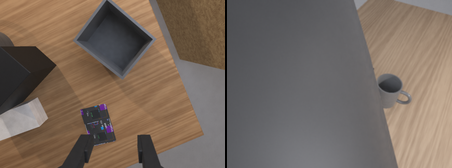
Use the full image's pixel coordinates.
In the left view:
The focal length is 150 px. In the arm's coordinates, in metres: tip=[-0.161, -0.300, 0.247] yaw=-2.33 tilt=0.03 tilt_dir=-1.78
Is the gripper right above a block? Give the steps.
Block: at (22, 118)
Spot straight below the gripper: (120, 85)
Error right in the image ≈ -0.178 m
Error up in the image ≈ -0.053 m
Image right, in the arm's axes = (cos(yaw), sin(yaw)) = (cos(-2.33), sin(-2.33)) = (-0.688, -0.725)
Image up, in the arm's axes = (-sin(yaw), cos(yaw)) = (0.725, -0.688)
Move = error right * image right + error up * image up = -0.178 * (-0.688, -0.725) + (-0.053) * (0.725, -0.688) = (0.084, 0.166) m
Target = tip + move = (-0.161, -0.300) + (0.084, 0.166) = (-0.077, -0.134) m
Length of the move = sqrt(0.084^2 + 0.166^2) = 0.186 m
Lined up (within 0.02 m)? 0.186 >= 0.02, so no
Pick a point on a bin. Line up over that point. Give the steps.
Bin: at (114, 38)
Spot straight below the gripper: (120, 85)
Error right in the image ≈ -0.009 m
Error up in the image ≈ 0.091 m
Image right, in the arm's axes = (cos(yaw), sin(yaw)) = (cos(-2.33), sin(-2.33)) = (-0.688, -0.725)
Image up, in the arm's axes = (-sin(yaw), cos(yaw)) = (0.725, -0.688)
Move = error right * image right + error up * image up = -0.009 * (-0.688, -0.725) + 0.091 * (0.725, -0.688) = (0.072, -0.056) m
Target = tip + move = (-0.161, -0.300) + (0.072, -0.056) = (-0.089, -0.356) m
Length of the move = sqrt(0.072^2 + (-0.056)^2) = 0.091 m
Lined up before moving (within 0.02 m)? 0.091 >= 0.02, so no
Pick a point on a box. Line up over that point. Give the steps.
Box: at (21, 74)
Spot straight below the gripper: (120, 85)
Error right in the image ≈ -0.134 m
Error up in the image ≈ 0.040 m
Image right, in the arm's axes = (cos(yaw), sin(yaw)) = (cos(-2.33), sin(-2.33)) = (-0.688, -0.725)
Image up, in the arm's axes = (-sin(yaw), cos(yaw)) = (0.725, -0.688)
Move = error right * image right + error up * image up = -0.134 * (-0.688, -0.725) + 0.040 * (0.725, -0.688) = (0.121, 0.070) m
Target = tip + move = (-0.161, -0.300) + (0.121, 0.070) = (-0.040, -0.230) m
Length of the move = sqrt(0.121^2 + 0.070^2) = 0.140 m
Lined up before moving (within 0.02 m)? 0.140 >= 0.02, so no
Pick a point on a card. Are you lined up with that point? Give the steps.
Card: at (98, 124)
Spot straight below the gripper: (120, 85)
Error right in the image ≈ -0.046 m
Error up in the image ≈ -0.082 m
Image right, in the arm's axes = (cos(yaw), sin(yaw)) = (cos(-2.33), sin(-2.33)) = (-0.688, -0.725)
Image up, in the arm's axes = (-sin(yaw), cos(yaw)) = (0.725, -0.688)
Move = error right * image right + error up * image up = -0.046 * (-0.688, -0.725) + (-0.082) * (0.725, -0.688) = (-0.028, 0.090) m
Target = tip + move = (-0.161, -0.300) + (-0.028, 0.090) = (-0.189, -0.210) m
Length of the move = sqrt((-0.028)^2 + 0.090^2) = 0.094 m
Lined up (within 0.02 m)? 0.094 >= 0.02, so no
